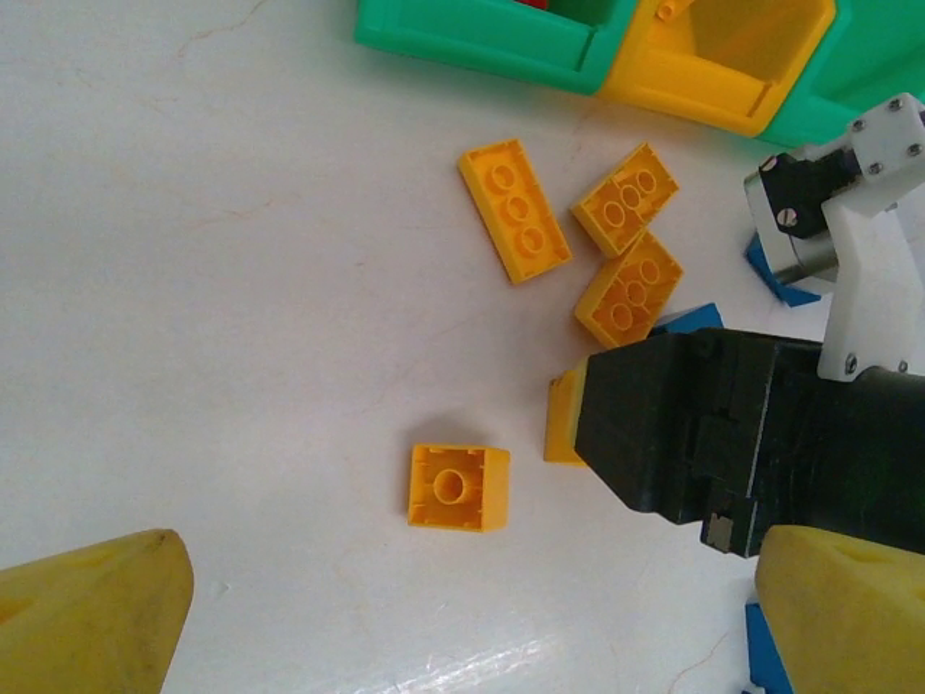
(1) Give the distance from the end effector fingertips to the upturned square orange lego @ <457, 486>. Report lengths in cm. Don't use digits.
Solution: thirteen centimetres
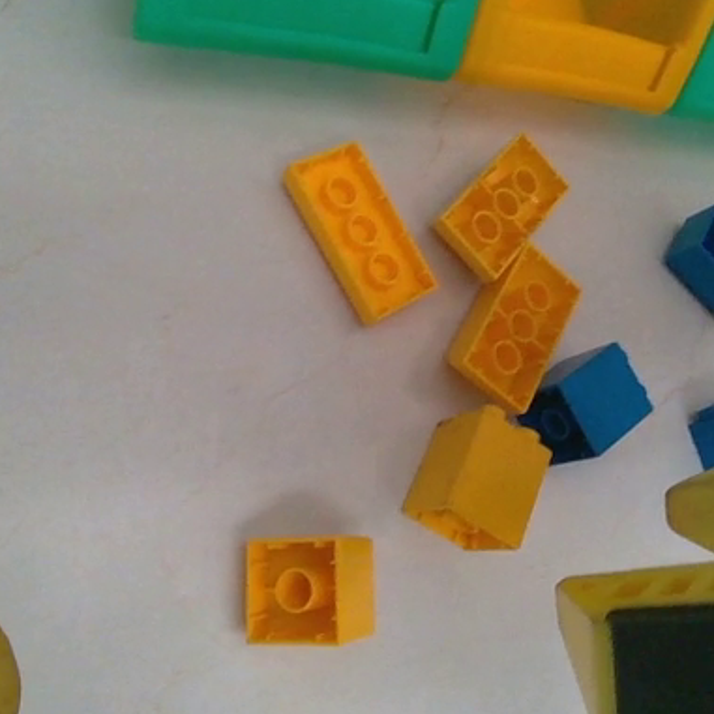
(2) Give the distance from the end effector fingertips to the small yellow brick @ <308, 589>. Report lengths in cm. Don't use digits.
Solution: fourteen centimetres
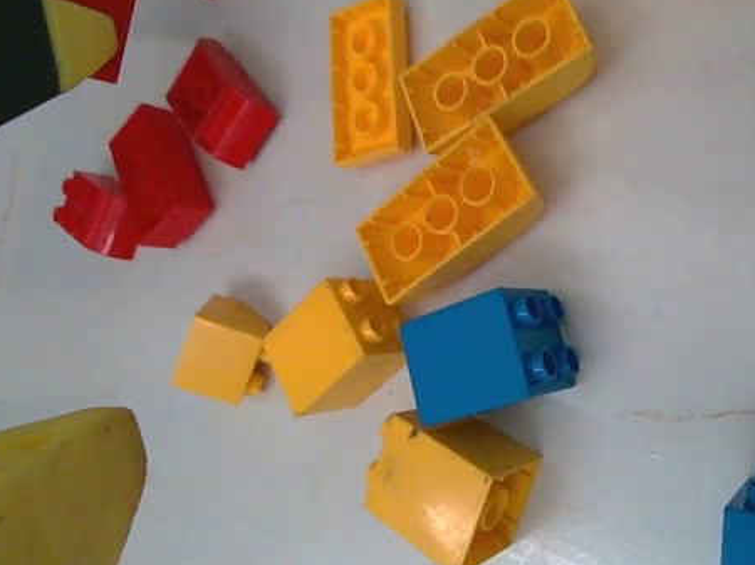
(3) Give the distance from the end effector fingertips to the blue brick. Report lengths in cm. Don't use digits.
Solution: nine centimetres
